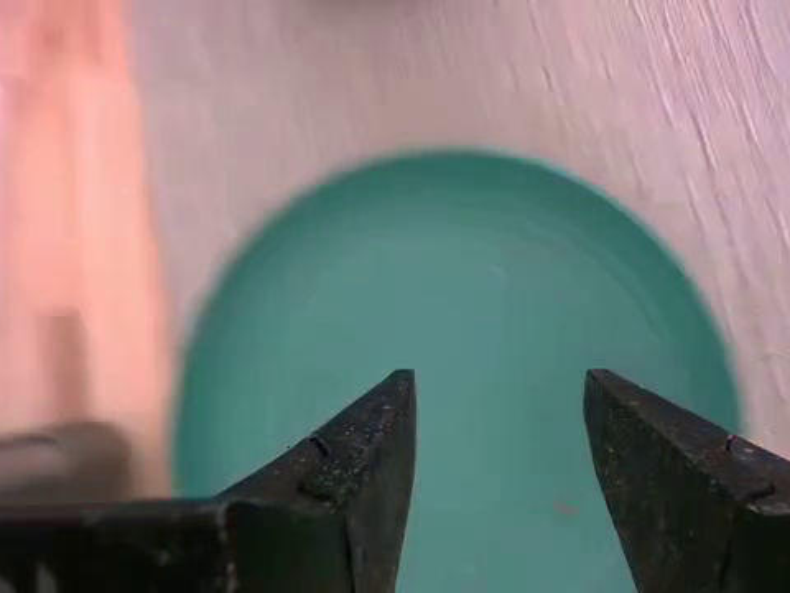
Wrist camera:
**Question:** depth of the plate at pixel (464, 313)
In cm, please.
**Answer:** 25.9 cm

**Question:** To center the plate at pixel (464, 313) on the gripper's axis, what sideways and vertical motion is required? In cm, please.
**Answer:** 0.5 cm left, then 3.8 cm down

